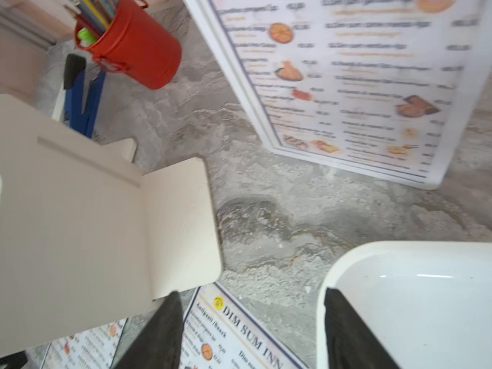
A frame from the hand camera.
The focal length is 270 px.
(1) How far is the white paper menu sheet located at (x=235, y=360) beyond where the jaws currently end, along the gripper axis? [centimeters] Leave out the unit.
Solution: 9.9
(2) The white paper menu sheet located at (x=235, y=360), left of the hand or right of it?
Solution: left
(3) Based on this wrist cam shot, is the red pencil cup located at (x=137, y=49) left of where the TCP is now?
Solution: Yes.
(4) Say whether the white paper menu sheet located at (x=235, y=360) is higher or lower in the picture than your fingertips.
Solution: Lower.
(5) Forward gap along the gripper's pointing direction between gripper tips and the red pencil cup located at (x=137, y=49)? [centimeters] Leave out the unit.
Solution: 33.0
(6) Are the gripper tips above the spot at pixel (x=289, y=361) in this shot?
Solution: Yes.
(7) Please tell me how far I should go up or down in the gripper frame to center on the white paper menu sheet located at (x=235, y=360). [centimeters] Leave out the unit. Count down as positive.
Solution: 22.0
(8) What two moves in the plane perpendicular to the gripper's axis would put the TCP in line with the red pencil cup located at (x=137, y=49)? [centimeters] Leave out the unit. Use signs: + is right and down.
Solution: -16.9, -4.2
